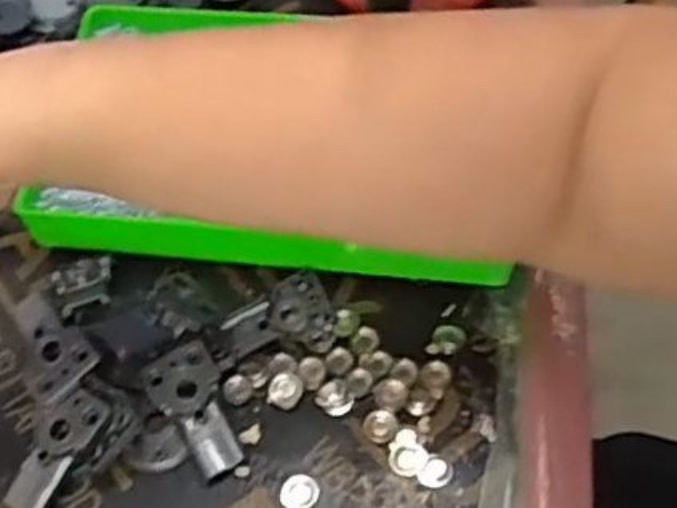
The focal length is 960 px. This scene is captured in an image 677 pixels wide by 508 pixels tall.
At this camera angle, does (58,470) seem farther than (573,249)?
Yes

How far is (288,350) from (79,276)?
10.8cm

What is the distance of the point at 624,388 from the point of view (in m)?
0.611

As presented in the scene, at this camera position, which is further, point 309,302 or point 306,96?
point 309,302

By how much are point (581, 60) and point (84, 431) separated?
25.5 cm

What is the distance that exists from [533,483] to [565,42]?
0.618 feet

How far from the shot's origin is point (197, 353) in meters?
0.437

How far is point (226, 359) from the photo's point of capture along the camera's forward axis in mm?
442

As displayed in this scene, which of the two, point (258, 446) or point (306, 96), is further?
point (258, 446)

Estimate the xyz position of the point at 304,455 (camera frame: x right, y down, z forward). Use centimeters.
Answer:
(-1.5, 9.0, 43.2)

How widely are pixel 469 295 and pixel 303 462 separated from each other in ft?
0.377

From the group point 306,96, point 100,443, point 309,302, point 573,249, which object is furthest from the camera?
point 309,302

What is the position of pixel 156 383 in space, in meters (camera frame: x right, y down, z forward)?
(-0.084, 0.059, 0.435)

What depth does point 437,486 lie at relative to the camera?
425mm

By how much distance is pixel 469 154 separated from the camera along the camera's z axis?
34.3cm

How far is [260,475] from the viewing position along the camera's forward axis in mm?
427

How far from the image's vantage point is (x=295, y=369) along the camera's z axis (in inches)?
17.64

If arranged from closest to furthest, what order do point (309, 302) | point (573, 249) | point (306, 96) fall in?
point (306, 96) → point (573, 249) → point (309, 302)

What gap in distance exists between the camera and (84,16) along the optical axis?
544 mm

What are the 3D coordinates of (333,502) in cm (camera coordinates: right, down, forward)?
(-0.2, 10.8, 42.1)

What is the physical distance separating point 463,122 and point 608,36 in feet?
0.199

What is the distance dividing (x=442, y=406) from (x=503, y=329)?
0.165 ft

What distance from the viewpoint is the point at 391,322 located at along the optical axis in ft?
1.551
